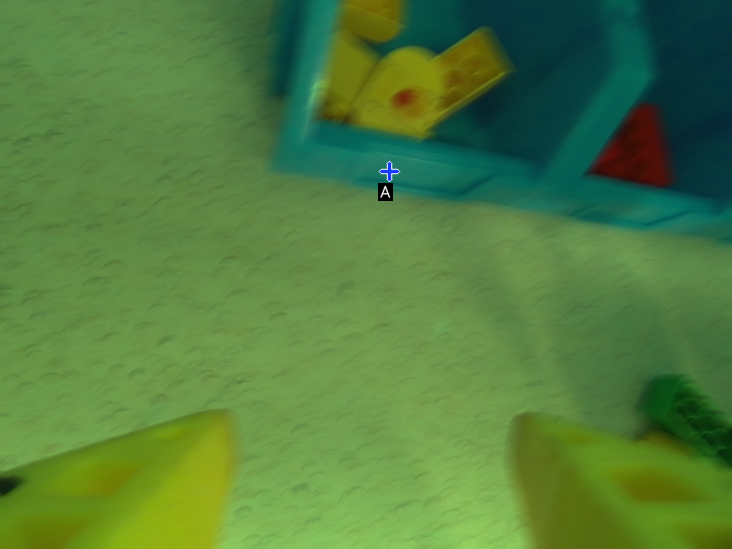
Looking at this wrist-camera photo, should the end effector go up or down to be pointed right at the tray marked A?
up

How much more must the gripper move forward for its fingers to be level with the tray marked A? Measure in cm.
16.1

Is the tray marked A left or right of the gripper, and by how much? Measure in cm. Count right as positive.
+0.8

